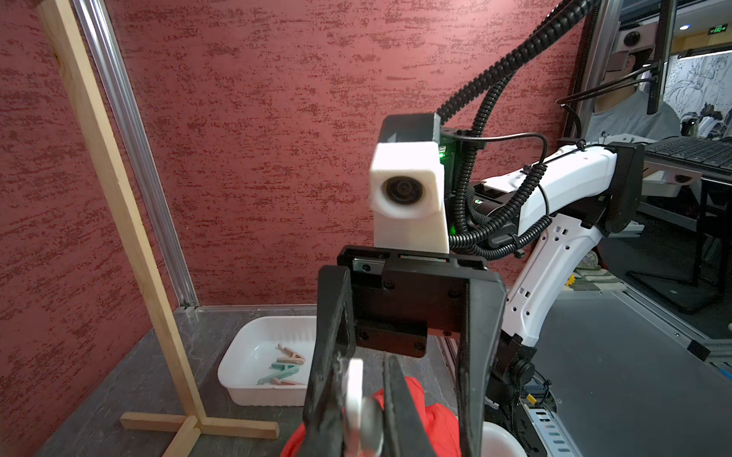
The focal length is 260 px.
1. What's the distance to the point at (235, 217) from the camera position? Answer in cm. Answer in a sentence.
It's about 69.0 cm away.
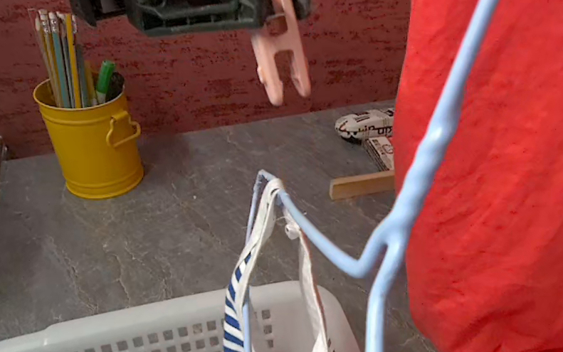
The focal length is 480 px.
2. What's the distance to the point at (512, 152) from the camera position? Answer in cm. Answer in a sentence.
It's about 24.0 cm away.
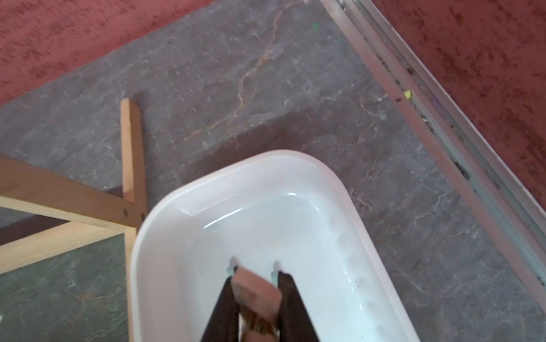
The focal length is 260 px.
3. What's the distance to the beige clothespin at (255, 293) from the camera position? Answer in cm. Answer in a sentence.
It's about 7.8 cm away.
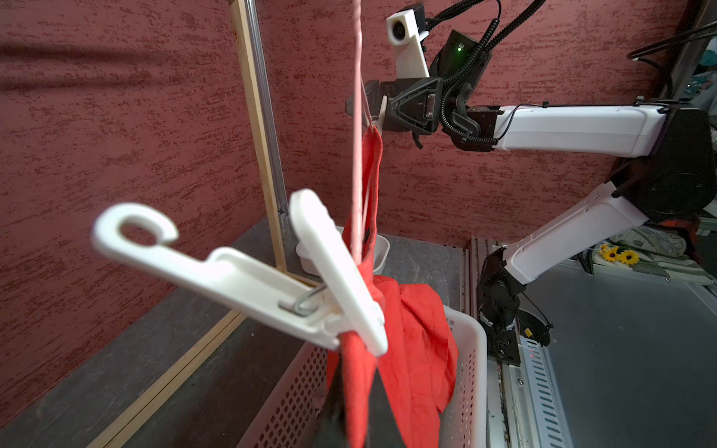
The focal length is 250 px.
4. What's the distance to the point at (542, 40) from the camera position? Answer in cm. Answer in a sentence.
It's about 56.4 cm away.
